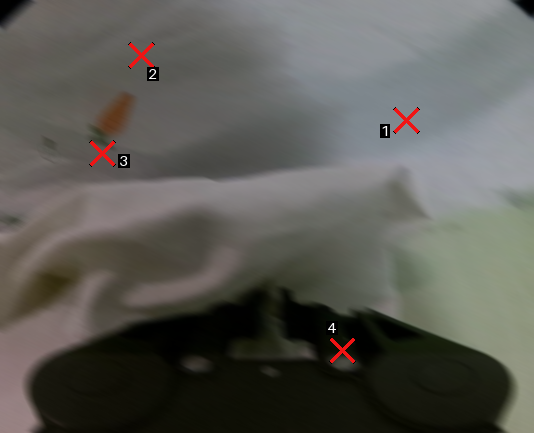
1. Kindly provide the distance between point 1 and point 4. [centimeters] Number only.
22.1
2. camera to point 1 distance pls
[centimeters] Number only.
19.5
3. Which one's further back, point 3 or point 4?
point 3
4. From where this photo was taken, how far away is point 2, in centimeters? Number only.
13.7
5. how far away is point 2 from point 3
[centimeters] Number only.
11.0
